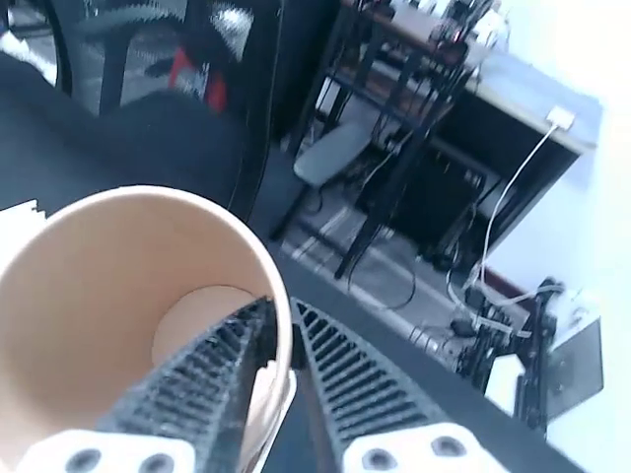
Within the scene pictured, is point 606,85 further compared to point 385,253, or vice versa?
point 385,253

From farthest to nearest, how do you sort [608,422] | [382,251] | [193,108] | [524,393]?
[382,251], [524,393], [608,422], [193,108]

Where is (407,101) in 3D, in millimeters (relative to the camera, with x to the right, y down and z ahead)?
(268, -352, 1223)

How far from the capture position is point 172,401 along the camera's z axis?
8.8 centimetres

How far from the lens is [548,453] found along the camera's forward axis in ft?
1.491

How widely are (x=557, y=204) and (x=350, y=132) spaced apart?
1005mm

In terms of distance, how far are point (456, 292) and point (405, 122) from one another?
2.699 ft

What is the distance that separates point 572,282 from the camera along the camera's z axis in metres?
1.592

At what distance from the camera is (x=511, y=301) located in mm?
1715

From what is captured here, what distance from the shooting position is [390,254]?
180.1 cm

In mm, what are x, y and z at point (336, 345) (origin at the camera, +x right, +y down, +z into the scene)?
(7, 27, 106)

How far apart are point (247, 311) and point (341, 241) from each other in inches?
64.67

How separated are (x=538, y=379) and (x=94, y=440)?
1.376 meters

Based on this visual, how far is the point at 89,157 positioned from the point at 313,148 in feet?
1.405

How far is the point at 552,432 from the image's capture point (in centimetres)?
110.7

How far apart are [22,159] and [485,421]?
1.852ft

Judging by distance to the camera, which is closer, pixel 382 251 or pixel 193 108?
pixel 193 108

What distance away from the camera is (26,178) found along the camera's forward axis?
47.6 cm

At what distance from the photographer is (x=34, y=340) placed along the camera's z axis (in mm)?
139

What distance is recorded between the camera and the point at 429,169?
1.693 meters

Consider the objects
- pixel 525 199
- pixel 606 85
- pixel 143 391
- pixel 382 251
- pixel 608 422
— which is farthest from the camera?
pixel 382 251

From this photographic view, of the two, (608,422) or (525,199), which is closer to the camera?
(608,422)

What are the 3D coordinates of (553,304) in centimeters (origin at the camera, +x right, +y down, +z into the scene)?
(84.2, 25.6, 154.9)
